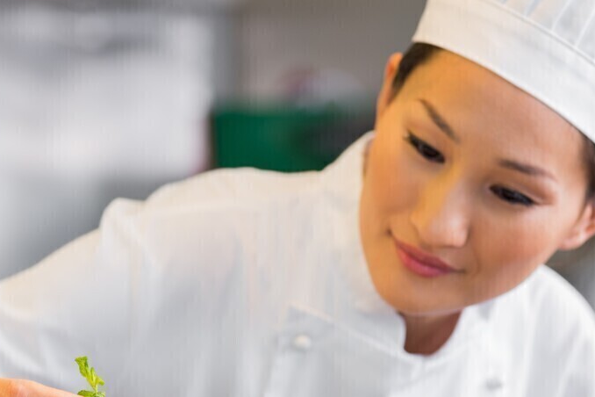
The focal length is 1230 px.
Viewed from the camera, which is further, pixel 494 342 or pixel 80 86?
pixel 80 86

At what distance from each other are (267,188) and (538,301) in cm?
35

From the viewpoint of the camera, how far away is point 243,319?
132 centimetres

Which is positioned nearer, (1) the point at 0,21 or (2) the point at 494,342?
(2) the point at 494,342

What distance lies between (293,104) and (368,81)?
0.76 ft

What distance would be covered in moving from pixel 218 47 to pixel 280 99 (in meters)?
0.27

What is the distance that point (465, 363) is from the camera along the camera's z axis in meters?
1.33

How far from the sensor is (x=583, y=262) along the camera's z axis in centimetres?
353

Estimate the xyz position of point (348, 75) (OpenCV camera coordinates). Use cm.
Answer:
(15, -37, 367)

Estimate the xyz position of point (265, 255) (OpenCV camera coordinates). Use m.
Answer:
(-0.03, 0.06, 1.34)

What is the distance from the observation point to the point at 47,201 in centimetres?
366

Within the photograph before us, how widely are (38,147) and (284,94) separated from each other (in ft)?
2.47

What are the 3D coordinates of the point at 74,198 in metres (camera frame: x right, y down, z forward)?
(-0.67, 0.00, 3.68)

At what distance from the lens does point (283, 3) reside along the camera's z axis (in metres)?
3.76

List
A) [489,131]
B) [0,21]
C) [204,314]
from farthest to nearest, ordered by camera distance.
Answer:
1. [0,21]
2. [204,314]
3. [489,131]

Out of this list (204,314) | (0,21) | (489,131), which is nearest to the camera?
(489,131)

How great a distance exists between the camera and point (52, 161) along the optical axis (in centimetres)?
365

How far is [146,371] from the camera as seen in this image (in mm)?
1328

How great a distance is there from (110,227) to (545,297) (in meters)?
0.52

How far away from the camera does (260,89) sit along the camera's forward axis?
3754mm

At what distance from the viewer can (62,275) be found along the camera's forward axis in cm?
125

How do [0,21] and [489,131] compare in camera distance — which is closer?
[489,131]

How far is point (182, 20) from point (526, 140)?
280 cm
